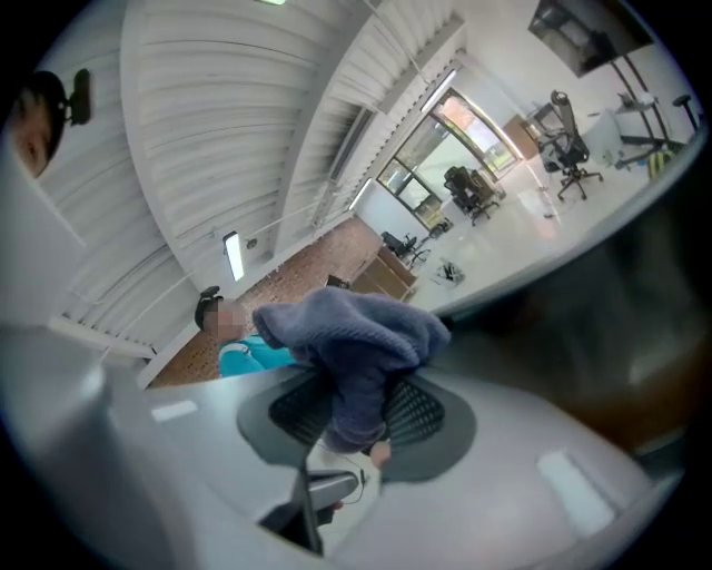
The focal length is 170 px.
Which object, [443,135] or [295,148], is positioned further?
[443,135]

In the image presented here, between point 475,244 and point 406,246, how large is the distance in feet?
6.097

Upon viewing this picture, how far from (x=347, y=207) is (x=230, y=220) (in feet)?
11.775

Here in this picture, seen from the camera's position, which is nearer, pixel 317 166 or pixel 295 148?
pixel 295 148

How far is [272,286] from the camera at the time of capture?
3.366 m

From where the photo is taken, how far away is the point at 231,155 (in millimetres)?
1215

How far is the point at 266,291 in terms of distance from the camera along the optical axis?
328.0 cm

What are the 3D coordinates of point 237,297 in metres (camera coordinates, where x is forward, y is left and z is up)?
(2.963, 2.435, -0.384)

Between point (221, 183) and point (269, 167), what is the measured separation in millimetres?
663

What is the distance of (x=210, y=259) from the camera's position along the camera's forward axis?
2066 mm

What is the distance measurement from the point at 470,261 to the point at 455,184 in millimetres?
1446

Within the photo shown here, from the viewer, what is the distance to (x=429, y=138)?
3413mm

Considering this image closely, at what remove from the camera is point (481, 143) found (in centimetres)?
289.9

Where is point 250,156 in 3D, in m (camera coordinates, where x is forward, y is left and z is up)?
(1.415, 1.176, 1.347)

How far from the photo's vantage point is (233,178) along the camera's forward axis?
1.452 metres

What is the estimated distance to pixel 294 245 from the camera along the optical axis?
3.899 m

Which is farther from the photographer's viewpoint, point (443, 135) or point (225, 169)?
point (443, 135)
